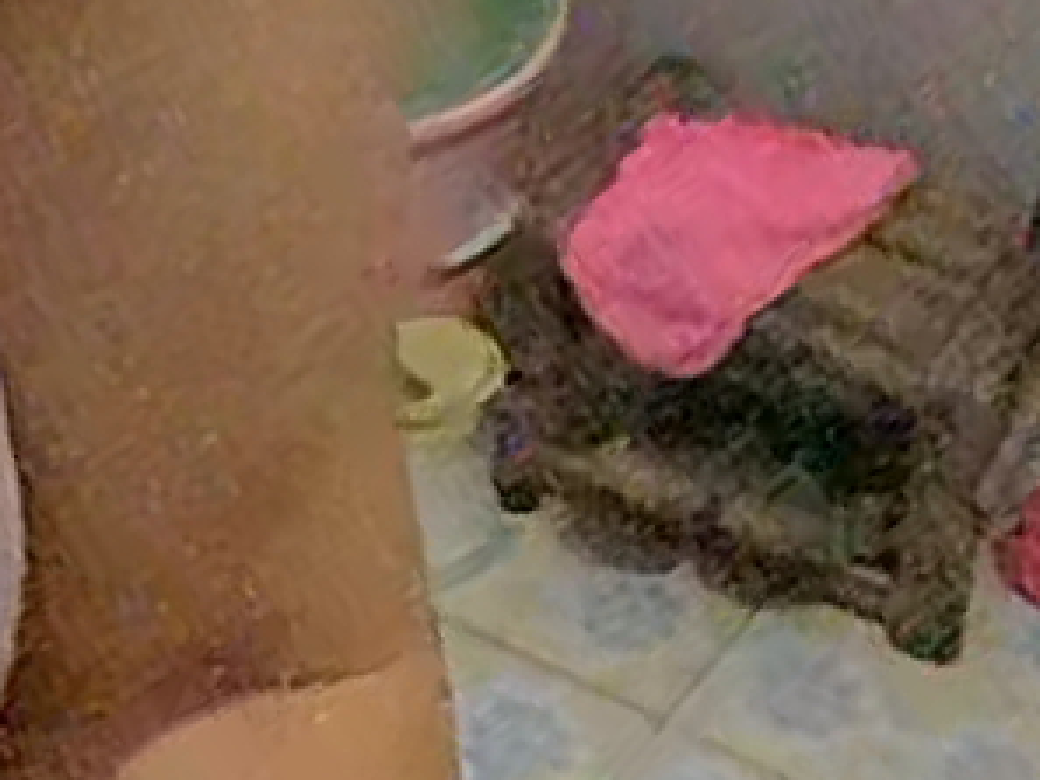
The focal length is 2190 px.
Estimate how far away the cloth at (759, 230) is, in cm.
155.8
